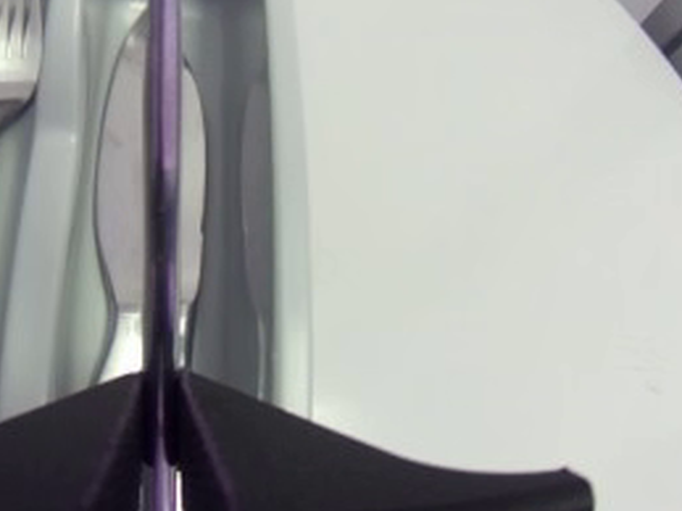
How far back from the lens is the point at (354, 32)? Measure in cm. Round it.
Around 25 centimetres.
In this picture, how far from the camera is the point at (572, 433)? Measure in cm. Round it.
I'd estimate 22 centimetres.
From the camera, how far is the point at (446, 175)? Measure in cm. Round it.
24 centimetres, roughly.
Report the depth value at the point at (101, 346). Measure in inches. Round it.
6 inches, roughly.
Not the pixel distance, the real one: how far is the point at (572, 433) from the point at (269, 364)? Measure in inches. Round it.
~6 inches
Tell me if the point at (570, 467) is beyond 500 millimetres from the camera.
no
